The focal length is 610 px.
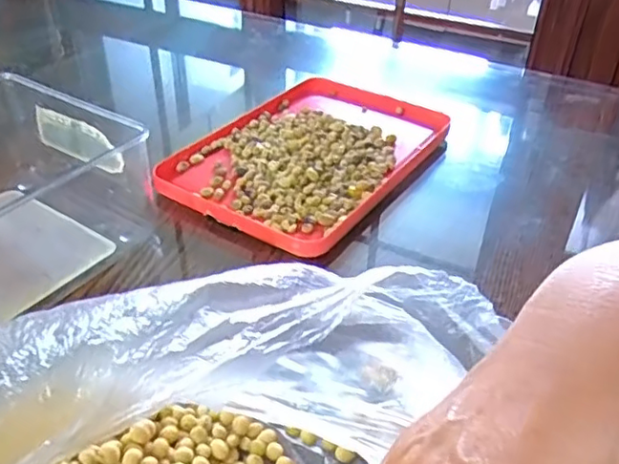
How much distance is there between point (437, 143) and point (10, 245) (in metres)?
0.302

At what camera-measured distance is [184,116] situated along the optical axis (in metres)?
2.491

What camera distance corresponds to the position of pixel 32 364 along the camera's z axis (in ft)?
0.469

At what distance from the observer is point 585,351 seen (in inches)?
6.56

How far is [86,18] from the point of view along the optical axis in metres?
1.618

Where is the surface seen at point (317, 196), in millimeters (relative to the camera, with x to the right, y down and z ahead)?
(5, -23, 389)

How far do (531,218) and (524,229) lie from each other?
0.53 inches

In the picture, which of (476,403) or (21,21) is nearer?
(476,403)

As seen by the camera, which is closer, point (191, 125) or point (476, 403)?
point (476, 403)

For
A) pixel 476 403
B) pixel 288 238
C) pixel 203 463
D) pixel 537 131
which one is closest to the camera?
pixel 476 403

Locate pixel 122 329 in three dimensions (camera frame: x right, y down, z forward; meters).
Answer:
(-0.049, 0.025, 0.159)

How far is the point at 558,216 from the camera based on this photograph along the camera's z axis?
1.296 ft

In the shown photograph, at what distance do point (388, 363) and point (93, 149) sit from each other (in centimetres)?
22.2

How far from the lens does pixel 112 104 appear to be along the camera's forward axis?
1781 millimetres

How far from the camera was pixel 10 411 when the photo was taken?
5.31 inches

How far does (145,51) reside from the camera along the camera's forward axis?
5.204 ft

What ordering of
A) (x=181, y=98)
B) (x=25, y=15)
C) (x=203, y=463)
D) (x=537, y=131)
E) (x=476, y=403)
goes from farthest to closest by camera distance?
1. (x=181, y=98)
2. (x=25, y=15)
3. (x=537, y=131)
4. (x=203, y=463)
5. (x=476, y=403)

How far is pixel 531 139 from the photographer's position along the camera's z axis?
0.477m

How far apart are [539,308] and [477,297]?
0.214 ft

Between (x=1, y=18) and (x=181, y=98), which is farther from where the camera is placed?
(x=181, y=98)

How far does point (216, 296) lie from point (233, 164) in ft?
0.793

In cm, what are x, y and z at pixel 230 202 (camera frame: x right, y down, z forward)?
(-5.0, -1.8, 38.8)

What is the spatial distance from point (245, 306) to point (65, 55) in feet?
5.527
